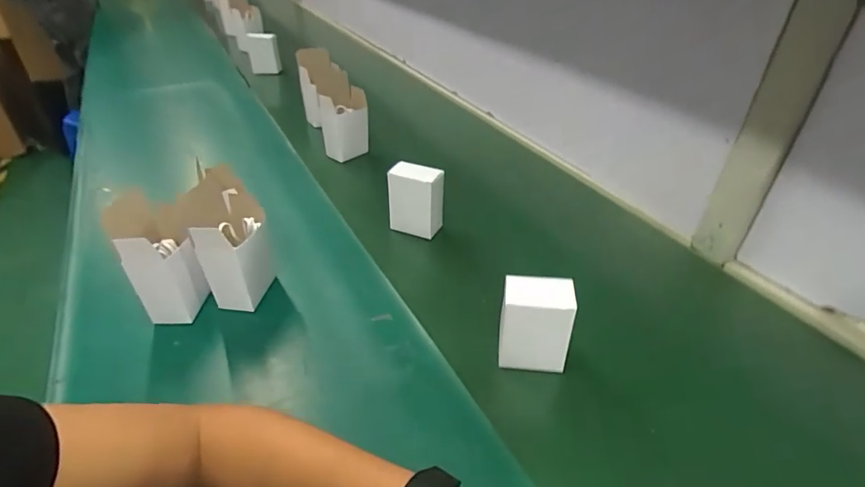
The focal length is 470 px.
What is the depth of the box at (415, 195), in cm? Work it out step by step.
Edges: (415, 163), (415, 236)
Real size ≈ 10.0 cm
Size in the image = 236 - 163 = 73 px
Depth = focal length × real size / size in the image = 470 × 10.0 / 73 = 64.4 cm
